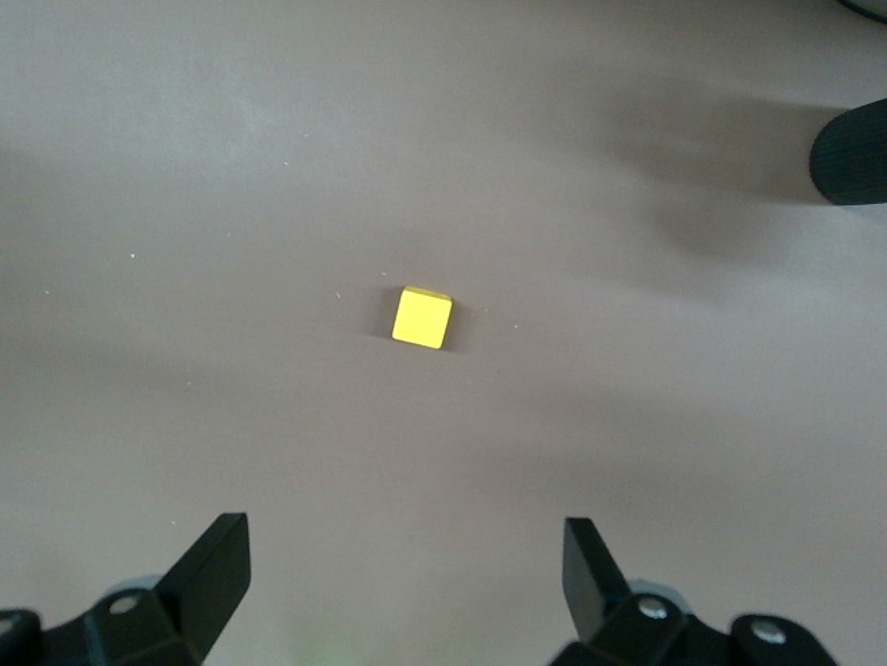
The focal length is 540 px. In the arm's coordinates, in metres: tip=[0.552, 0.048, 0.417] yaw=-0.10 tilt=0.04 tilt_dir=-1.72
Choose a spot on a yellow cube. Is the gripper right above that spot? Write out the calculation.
Yellow cube: at (423, 319)
Going straight down, the gripper lands at: (433, 337)
Offset right in the image ≈ -0.009 m
Offset up in the image ≈ 0.017 m
Image right, in the arm's axes = (cos(yaw), sin(yaw)) = (cos(-0.10), sin(-0.10)) = (0.995, -0.100)
Image up, in the arm's axes = (-sin(yaw), cos(yaw)) = (0.100, 0.995)
Move = offset right · image right + offset up · image up = -0.009 · (0.995, -0.100) + 0.017 · (0.100, 0.995) = (-0.007, 0.018) m
Goal = tip + move = (0.552, 0.048) + (-0.007, 0.018) = (0.545, 0.066) m
Distance to move = √((-0.007)² + 0.018²) = 0.019 m
Lined up (within 0.02 m)? 0.019 < 0.02, so yes
